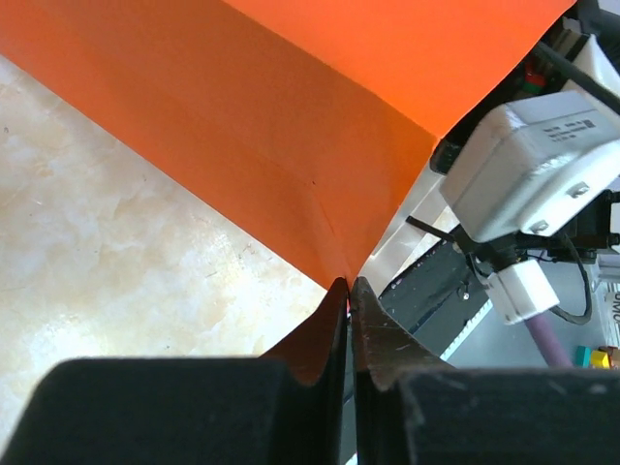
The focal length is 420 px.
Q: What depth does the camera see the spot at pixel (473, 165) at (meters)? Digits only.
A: 0.123
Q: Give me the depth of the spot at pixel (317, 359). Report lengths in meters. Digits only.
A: 0.078
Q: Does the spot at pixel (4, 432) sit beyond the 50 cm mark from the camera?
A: No.
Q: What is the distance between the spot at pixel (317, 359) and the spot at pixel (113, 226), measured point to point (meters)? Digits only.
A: 0.249
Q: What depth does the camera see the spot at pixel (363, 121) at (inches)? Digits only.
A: 3.6
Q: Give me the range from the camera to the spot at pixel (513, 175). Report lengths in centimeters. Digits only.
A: 11.1
